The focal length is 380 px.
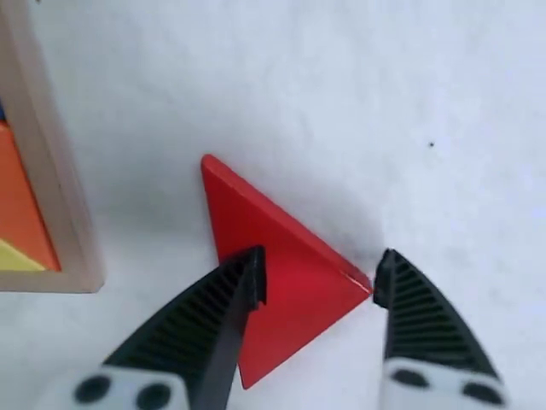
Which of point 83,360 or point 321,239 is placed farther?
point 83,360

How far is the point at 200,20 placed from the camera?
0.330ft

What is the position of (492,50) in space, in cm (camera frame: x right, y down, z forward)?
(5.5, -4.0, 10.1)

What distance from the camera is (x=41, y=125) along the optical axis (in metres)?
0.10

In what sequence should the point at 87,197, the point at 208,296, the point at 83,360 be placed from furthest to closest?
the point at 83,360 > the point at 87,197 > the point at 208,296

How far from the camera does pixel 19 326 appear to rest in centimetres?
16.0

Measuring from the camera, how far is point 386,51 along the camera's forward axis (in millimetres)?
102

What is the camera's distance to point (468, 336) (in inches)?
3.41

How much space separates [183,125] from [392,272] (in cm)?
7.5

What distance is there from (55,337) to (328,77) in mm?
152

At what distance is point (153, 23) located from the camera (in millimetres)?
101

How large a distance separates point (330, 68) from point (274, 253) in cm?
6.0

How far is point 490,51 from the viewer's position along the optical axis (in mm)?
101

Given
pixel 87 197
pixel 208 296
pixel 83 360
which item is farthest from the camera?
pixel 83 360

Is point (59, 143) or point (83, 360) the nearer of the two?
point (59, 143)

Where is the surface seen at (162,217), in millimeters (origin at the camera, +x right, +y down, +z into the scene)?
(-40, 4, 129)

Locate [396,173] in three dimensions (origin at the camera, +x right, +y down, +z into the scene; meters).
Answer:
(0.035, -0.010, 0.119)

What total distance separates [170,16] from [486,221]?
11.2 centimetres

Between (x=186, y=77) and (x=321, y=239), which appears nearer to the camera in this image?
(x=186, y=77)

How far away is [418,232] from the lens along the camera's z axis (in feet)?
0.42

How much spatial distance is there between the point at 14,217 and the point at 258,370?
0.335ft

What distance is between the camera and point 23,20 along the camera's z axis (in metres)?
0.10
